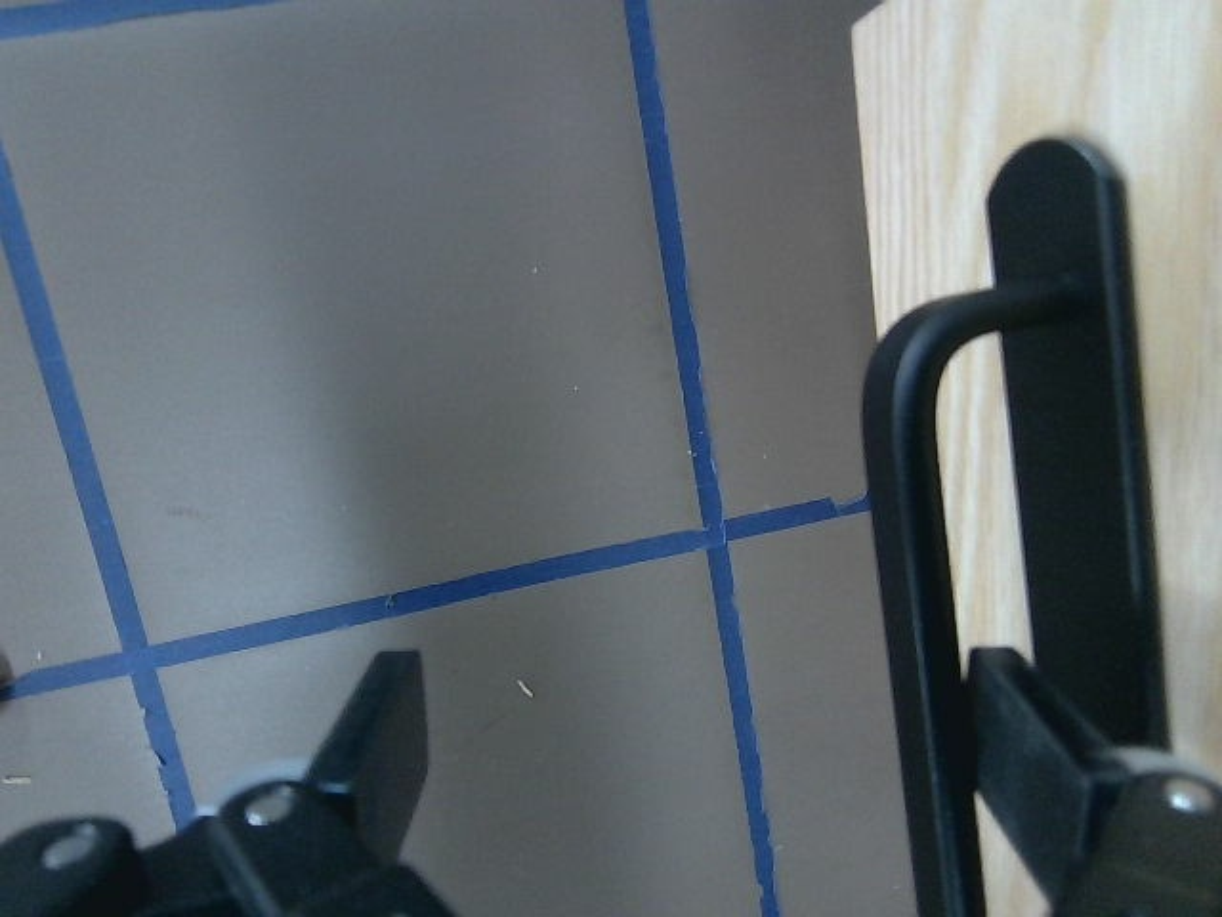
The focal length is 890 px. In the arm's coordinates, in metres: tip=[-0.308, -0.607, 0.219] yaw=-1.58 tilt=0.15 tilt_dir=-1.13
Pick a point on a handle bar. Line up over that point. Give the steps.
Handle bar: at (911, 572)
Spot straight below the gripper: (596, 476)
Offset right in the picture: about 0.031 m
Offset up in the picture: about 0.023 m (measured in the arm's xy plane; from this camera angle, the point appears below the landing spot)
Picture right, in the arm's axes = (cos(yaw), sin(yaw)) = (cos(-1.58), sin(-1.58)) = (-0.009, -1.000)
Picture up, in the arm's axes = (-sin(yaw), cos(yaw)) = (1.000, -0.009)
Move = offset right * picture right + offset up * picture up = 0.031 * (-0.009, -1.000) + 0.023 * (1.000, -0.009) = (0.023, -0.031) m
Target = tip + move = (-0.308, -0.607) + (0.023, -0.031) = (-0.285, -0.638) m
Length of the move = sqrt(0.023^2 + (-0.031)^2) = 0.039 m
Lined up before moving (within 0.02 m)? 0.039 >= 0.02, so no
